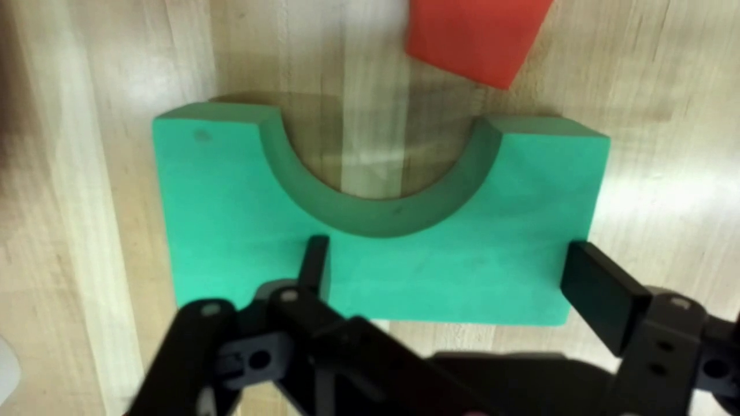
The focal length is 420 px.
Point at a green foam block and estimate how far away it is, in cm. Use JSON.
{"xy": [448, 255], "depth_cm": 15.9}
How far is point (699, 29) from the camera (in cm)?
15.8
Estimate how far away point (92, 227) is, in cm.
20.2
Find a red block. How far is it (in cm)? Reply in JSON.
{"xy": [471, 35], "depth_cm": 12.9}
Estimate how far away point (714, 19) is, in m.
0.156
